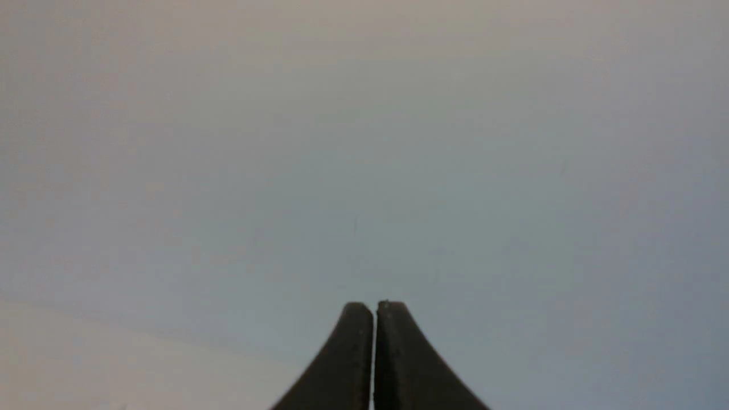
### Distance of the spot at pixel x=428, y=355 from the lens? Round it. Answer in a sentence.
I'd say 4 inches.

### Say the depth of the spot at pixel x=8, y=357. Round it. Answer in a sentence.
The camera is 21 inches from the spot at pixel x=8, y=357.

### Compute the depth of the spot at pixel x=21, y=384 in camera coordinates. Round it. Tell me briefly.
Around 20 inches.

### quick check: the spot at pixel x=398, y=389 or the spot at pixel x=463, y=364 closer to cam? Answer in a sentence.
The spot at pixel x=398, y=389 is nearer the lens.

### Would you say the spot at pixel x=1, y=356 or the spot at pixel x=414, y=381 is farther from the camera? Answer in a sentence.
The spot at pixel x=1, y=356 sits farther back.

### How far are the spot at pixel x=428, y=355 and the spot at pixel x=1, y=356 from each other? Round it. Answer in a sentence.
It comes to 23 inches.

